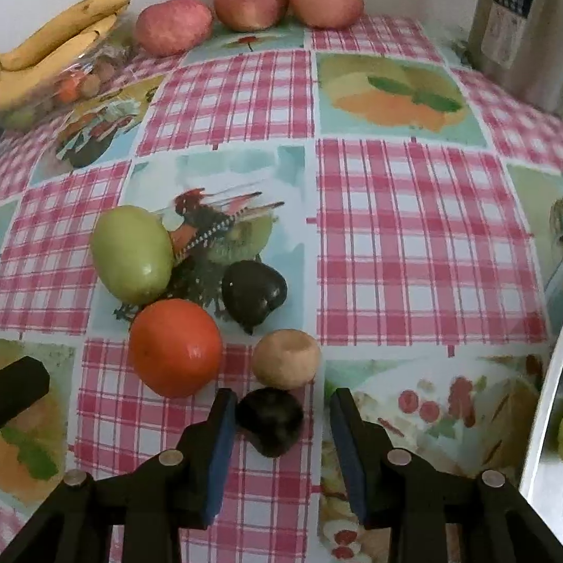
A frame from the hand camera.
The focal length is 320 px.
Query: In the picture, if the green mango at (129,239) slid a little to the left, would the sideways gap between the green mango and the dark fruit at (269,414) widen?
Result: Yes.
Query: Which thirds line could the green mango reach without crossing the centre of the frame: left or right?
Result: Left.
